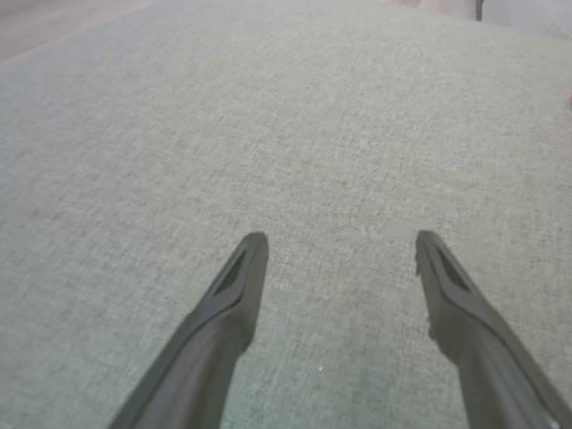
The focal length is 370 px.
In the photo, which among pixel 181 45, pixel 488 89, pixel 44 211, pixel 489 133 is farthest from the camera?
pixel 181 45

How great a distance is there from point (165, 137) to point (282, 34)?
146 mm

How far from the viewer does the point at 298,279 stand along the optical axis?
0.477 feet

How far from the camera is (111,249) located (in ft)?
0.508

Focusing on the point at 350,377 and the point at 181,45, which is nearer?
the point at 350,377

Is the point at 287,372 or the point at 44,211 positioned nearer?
the point at 287,372

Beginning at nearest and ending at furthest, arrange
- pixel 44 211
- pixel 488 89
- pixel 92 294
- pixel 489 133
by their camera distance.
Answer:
pixel 92 294, pixel 44 211, pixel 489 133, pixel 488 89

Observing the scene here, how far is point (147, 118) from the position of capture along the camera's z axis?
0.694 feet

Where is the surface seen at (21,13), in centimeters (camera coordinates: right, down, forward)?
(-83.1, -63.7, 126.4)

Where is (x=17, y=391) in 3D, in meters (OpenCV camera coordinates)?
(-0.079, 0.053, 0.119)

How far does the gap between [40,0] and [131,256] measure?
159.9 cm

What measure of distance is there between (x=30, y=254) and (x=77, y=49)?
17.8 cm

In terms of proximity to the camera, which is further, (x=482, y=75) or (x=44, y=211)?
(x=482, y=75)

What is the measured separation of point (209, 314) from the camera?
78mm

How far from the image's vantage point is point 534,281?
0.136 m

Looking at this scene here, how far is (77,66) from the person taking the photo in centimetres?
25.2

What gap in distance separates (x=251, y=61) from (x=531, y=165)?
0.607 ft

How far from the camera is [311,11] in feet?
1.089

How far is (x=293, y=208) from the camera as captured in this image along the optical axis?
0.166 meters

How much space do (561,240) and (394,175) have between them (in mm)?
80

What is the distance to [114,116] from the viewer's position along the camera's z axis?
0.213 m

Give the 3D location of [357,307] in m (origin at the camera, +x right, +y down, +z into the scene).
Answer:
(0.026, 0.034, 0.136)
